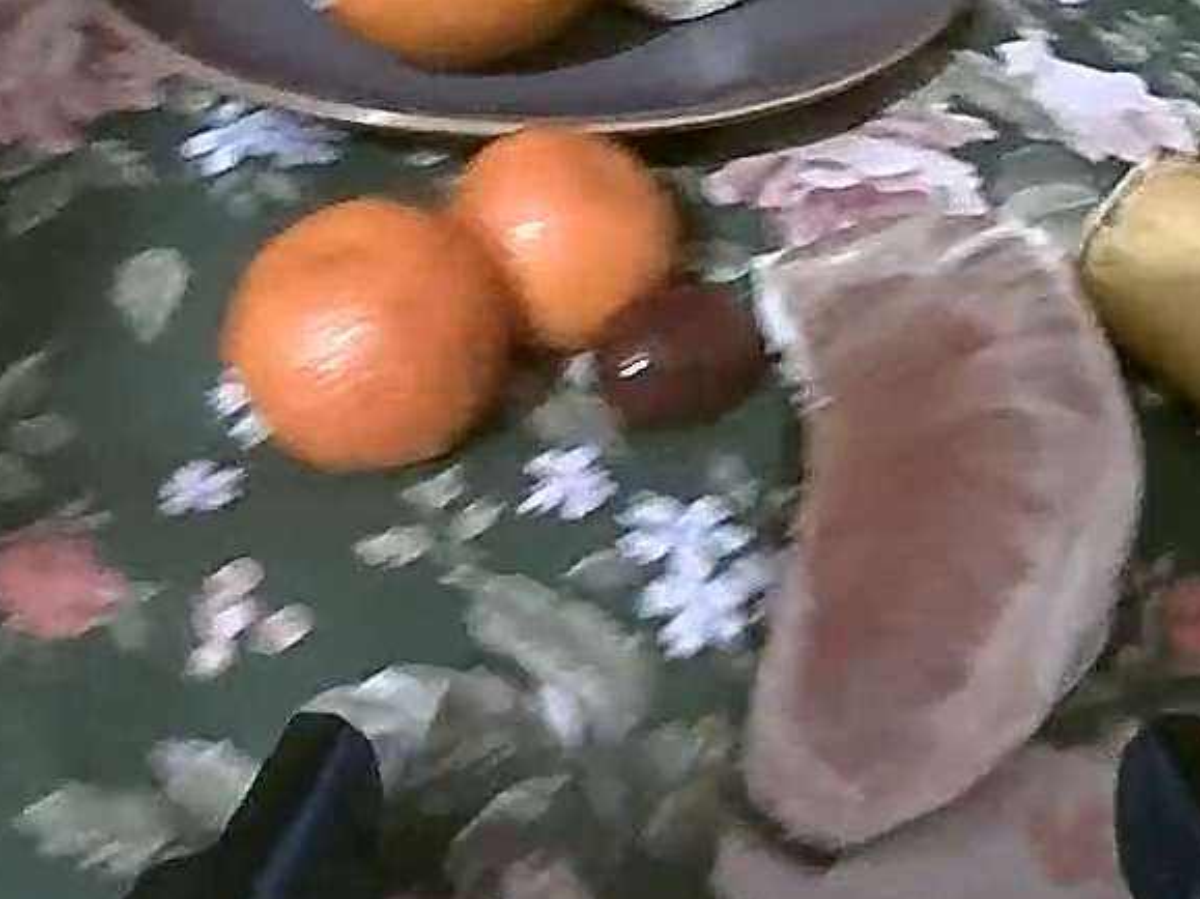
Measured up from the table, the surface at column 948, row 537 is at 0.016 metres.
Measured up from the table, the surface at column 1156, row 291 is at 0.021 metres.
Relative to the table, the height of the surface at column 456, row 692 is 0.000 metres.
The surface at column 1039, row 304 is 0.021 metres above the table.
